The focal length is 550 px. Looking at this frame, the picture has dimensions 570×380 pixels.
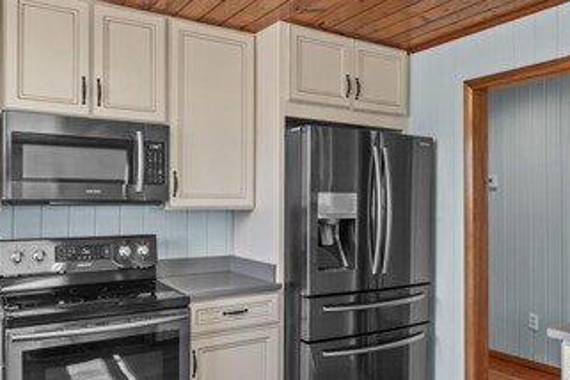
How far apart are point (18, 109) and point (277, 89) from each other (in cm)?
125

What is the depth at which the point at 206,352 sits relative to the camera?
2799 mm

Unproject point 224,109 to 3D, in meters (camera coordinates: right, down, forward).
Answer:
(-0.33, -0.45, 3.15)

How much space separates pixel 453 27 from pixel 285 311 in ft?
6.05

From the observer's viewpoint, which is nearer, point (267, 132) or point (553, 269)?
point (267, 132)

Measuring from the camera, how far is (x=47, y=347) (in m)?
2.35

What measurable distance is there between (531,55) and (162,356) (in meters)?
2.35

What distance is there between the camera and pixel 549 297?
13.2 ft

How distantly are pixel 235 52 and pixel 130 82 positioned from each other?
63 centimetres

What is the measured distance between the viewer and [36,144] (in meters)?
2.65

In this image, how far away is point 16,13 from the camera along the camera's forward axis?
265 centimetres

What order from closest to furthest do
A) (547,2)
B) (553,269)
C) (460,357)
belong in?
(547,2)
(460,357)
(553,269)

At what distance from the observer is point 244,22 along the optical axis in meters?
3.12

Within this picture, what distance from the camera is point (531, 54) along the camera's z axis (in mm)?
2740

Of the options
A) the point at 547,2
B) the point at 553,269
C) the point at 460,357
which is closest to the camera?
the point at 547,2

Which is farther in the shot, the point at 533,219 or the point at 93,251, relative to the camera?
the point at 533,219

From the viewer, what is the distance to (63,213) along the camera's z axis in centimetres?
298

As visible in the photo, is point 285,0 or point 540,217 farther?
point 540,217

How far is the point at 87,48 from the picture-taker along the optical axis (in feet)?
9.19

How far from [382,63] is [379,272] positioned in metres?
1.30

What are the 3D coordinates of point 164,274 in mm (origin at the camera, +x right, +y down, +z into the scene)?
(-677, 485, 3212)

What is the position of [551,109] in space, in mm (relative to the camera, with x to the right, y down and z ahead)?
(2036, -616, 4054)

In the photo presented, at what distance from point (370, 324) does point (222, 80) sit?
159 centimetres
